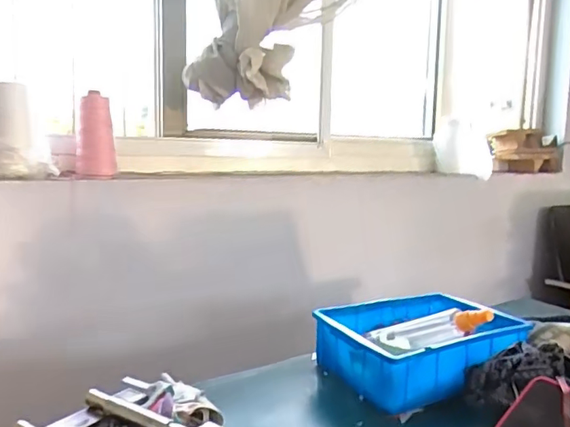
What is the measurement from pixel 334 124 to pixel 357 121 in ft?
0.30

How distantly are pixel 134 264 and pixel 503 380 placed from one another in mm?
678

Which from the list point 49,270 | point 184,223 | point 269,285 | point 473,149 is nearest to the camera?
point 49,270

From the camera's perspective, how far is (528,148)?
1816 mm

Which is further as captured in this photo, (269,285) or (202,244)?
(269,285)

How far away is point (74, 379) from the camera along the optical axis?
3.138 ft

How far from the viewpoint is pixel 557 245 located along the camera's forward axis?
1787 mm

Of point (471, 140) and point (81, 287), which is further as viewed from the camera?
point (471, 140)

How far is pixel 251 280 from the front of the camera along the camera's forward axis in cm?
122.1

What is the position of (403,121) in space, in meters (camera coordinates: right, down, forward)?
(0.379, -0.294, 1.697)

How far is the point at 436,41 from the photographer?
5.685ft

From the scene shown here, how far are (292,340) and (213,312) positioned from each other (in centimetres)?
21.9

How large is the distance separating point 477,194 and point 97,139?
111.6 cm

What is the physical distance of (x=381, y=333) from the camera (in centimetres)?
73.4

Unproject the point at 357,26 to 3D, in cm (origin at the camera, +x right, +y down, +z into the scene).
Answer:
(19.3, -50.1, 142.0)

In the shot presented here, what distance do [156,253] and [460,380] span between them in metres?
0.61

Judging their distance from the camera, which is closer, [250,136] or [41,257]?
[41,257]

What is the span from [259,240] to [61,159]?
44.1 cm

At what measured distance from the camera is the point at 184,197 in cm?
107.9

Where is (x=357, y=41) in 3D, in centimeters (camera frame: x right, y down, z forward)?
(19.9, -46.8, 144.5)

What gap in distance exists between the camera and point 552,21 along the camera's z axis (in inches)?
73.81

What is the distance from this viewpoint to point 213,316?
1.20 m

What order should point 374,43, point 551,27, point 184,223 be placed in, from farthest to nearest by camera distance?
1. point 551,27
2. point 374,43
3. point 184,223
